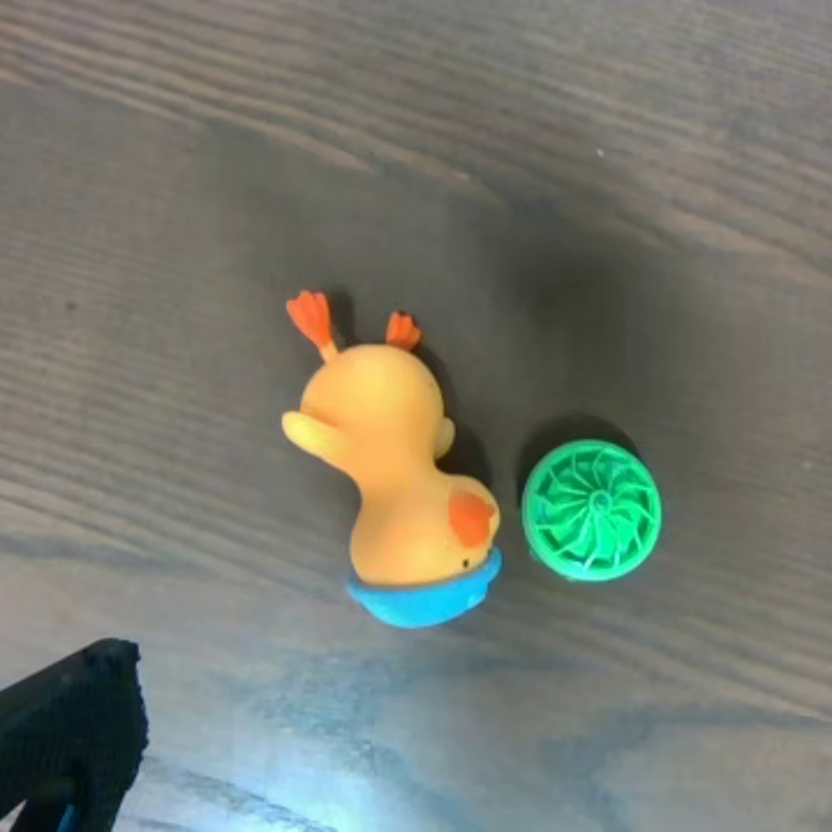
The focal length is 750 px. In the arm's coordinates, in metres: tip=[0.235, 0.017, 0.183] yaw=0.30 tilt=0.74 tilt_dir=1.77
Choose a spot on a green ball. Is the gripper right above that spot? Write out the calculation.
Green ball: pixel (590, 498)
Going straight down, the gripper lands at: (436, 651)
Error right in the image ≈ 0.054 m
Error up in the image ≈ 0.055 m
Image right, in the arm's axes = (cos(yaw), sin(yaw)) = (cos(0.30), sin(0.30)) = (0.955, 0.296)
Image up, in the arm's axes = (-sin(yaw), cos(yaw)) = (-0.296, 0.955)
Move = error right × image right + error up × image up = 0.054 × (0.955, 0.296) + 0.055 × (-0.296, 0.955) = (0.035, 0.069) m
Goal = tip + move = (0.235, 0.017) + (0.035, 0.069) = (0.270, 0.086) m
Length of the move = √(0.035² + 0.069²) = 0.077 m
Lined up (within 0.02 m)? 0.077 ≥ 0.02, so no
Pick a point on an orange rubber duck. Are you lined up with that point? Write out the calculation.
Orange rubber duck: pixel (370, 424)
Going straight down, the gripper lands at: (436, 651)
Error right in the image ≈ -0.026 m
Error up in the image ≈ 0.075 m
Image right, in the arm's axes = (cos(yaw), sin(yaw)) = (cos(0.30), sin(0.30)) = (0.955, 0.296)
Image up, in the arm's axes = (-sin(yaw), cos(yaw)) = (-0.296, 0.955)
Move = error right × image right + error up × image up = -0.026 × (0.955, 0.296) + 0.075 × (-0.296, 0.955) = (-0.047, 0.064) m
Goal = tip + move = (0.235, 0.017) + (-0.047, 0.064) = (0.188, 0.081) m
Length of the move = √((-0.047)² + 0.064²) = 0.079 m
Lined up (within 0.02 m)? 0.079 ≥ 0.02, so no
